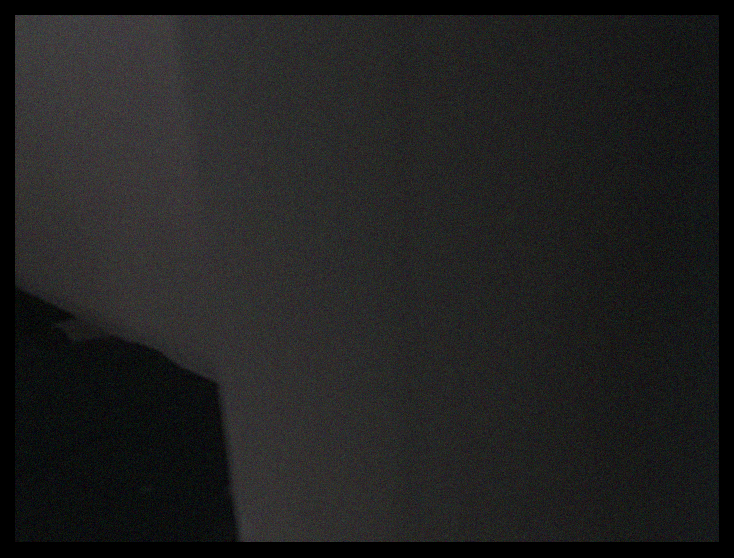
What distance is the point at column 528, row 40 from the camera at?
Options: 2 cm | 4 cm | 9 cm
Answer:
4 cm
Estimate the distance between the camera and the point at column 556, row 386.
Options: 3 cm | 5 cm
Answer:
5 cm
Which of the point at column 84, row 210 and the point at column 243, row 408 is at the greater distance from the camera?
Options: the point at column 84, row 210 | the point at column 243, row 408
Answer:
the point at column 84, row 210
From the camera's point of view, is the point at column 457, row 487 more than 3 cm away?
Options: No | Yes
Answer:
Yes
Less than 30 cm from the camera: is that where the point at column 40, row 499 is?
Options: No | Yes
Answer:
No
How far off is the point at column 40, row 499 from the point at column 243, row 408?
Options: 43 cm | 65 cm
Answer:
65 cm
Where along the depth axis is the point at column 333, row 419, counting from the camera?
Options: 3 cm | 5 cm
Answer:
5 cm
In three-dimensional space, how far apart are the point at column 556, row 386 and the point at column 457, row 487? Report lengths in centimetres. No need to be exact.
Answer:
1 cm
